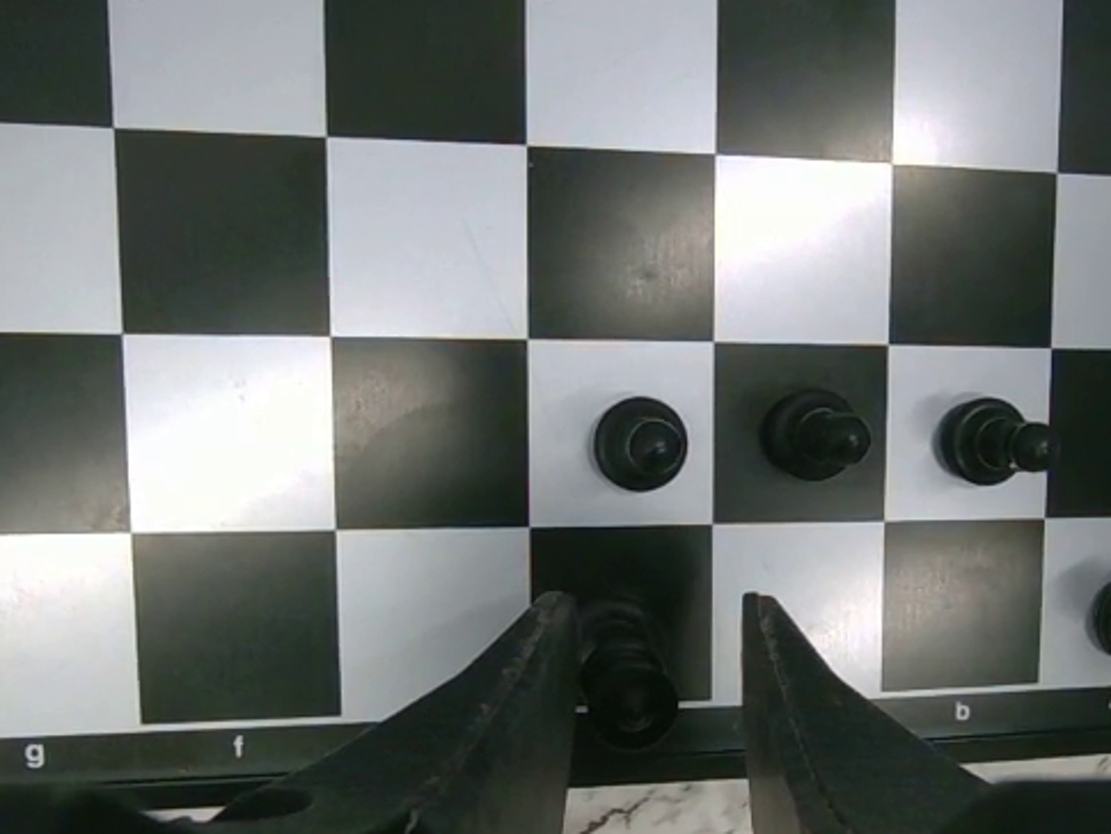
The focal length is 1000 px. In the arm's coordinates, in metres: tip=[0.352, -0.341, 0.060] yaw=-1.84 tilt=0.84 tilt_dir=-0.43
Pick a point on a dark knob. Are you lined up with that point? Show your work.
Dark knob: pixel (637, 431)
Spot straight below the gripper: (638, 594)
Offset right in the picture ≈ -0.001 m
Offset up in the picture ≈ 0.028 m
Picture right, in the arm's axes = (cos(yaw), sin(yaw)) = (cos(-1.84), sin(-1.84)) = (-0.266, -0.964)
Picture up, in the arm's axes = (-sin(yaw), cos(yaw)) = (0.964, -0.266)
Move = offset right × picture right + offset up × picture up = -0.001 × (-0.266, -0.964) + 0.028 × (0.964, -0.266) = (0.027, -0.006) m
Goal = tip + move = (0.352, -0.341) + (0.027, -0.006) = (0.379, -0.347) m
Length of the move = √(0.027² + (-0.006)²) = 0.028 m
Lined up (within 0.02 m)? 0.028 ≥ 0.02, so no
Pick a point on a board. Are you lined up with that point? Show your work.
Board: pixel (234, 216)
Spot straight below the gripper: (638, 594)
Offset right in the picture ≈ -0.065 m
Offset up in the picture ≈ 0.062 m
Picture right, in the arm's axes = (cos(yaw), sin(yaw)) = (cos(-1.84), sin(-1.84)) = (-0.266, -0.964)
Picture up, in the arm's axes = (-sin(yaw), cos(yaw)) = (0.964, -0.266)
Move = offset right × picture right + offset up × picture up = -0.065 × (-0.266, -0.964) + 0.062 × (0.964, -0.266) = (0.077, 0.046) m
Goal = tip + move = (0.352, -0.341) + (0.077, 0.046) = (0.429, -0.295) m
Length of the move = √(0.077² + 0.046²) = 0.090 m
Lined up (within 0.02 m)? 0.090 ≥ 0.02, so no
